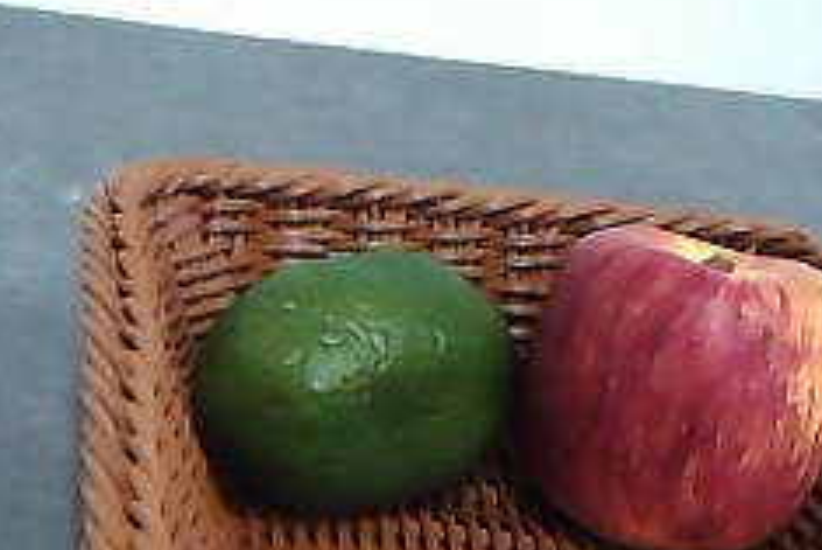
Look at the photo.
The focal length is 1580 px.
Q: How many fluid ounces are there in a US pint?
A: There are 16 US fluid ounces in a US pint.
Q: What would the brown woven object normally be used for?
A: Holding or carrying things
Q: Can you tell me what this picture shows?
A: A green citrus fruit and a reddish apple sit side by side in a brown wicker basket on a grey surface.
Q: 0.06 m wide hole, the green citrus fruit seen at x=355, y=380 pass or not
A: nope
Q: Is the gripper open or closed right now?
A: Can't tell, no gripper is visible
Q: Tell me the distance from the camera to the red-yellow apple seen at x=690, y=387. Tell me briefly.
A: Roughly 0.333 m.
